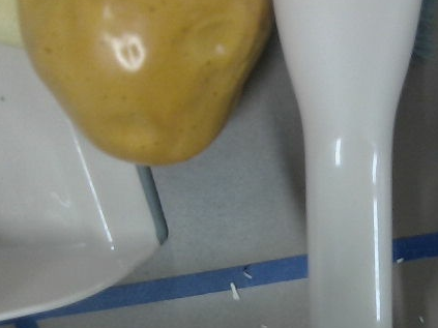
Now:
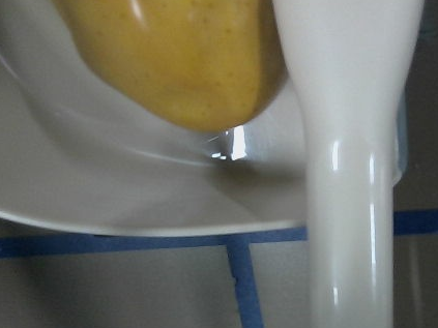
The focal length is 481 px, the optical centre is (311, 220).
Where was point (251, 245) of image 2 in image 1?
[39, 321]
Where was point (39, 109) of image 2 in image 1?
out of view
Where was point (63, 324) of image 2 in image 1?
out of view
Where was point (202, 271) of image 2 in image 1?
out of view
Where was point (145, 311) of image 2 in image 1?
out of view
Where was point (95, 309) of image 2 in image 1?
out of view
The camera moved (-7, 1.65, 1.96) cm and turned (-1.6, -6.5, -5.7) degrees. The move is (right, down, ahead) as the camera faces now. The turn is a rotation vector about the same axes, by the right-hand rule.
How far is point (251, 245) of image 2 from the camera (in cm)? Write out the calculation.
In image 1: (39, 321)
Lens distortion: small
Corrected for the turn = (39, 321) rotated by (1.6, 6.5, 5.7) degrees = (101, 279)
Parallax in x = 101 − 251 = -150 px
Pixels from centre = 101 − 311 = -210 px
Depth = (focal length × move right − pixels from centre × move ahead) ÷ parallax = (481 × (-7) − (-210) × 1.96) ÷ (-150) = (-3367 − (-411.6)) ÷ (-150) = -2955.4 ÷ (-150) = 19.7 cm
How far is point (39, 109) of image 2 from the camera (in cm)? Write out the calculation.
In image 1: out of view, so can't triangulate
Depth by eye ≈ 18.0 cm
